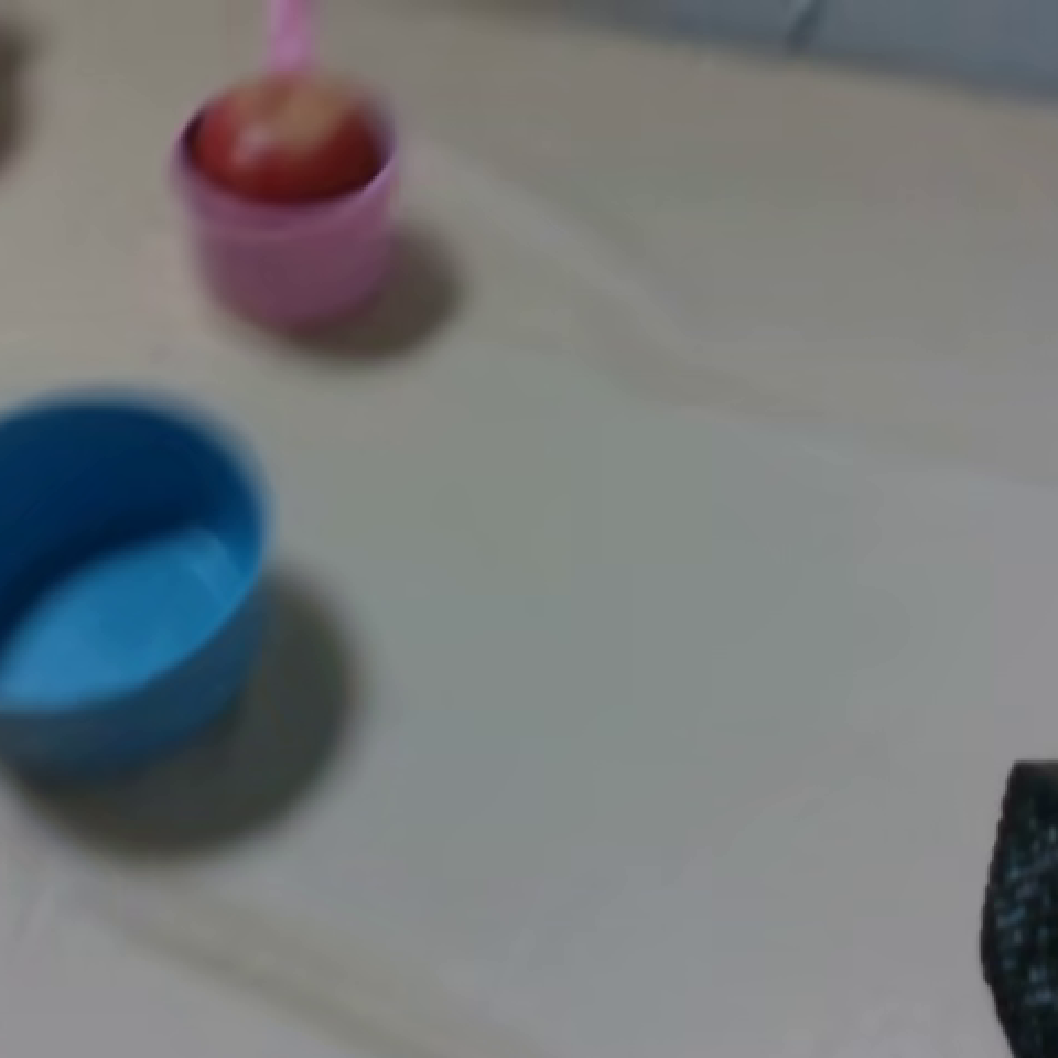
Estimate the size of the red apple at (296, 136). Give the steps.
Actual span ≈ 7.0 cm
Endpoints: (189, 156), (374, 122)
Span in pixels = √((374 − 189)² + (156 − 122)²) = 188 px
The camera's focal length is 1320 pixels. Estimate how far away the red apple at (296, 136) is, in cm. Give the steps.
Depth = focal length × actual span / span in pixels = 1320 × 7.0 / 188 = 49.1 cm
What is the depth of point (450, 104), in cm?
61.4
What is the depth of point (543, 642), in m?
0.43
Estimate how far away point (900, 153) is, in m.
0.59
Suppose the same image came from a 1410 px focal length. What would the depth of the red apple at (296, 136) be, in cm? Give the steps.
Depth = focal length × actual span / span in pixels = 1410 × 7.0 / 188 = 52.5 cm
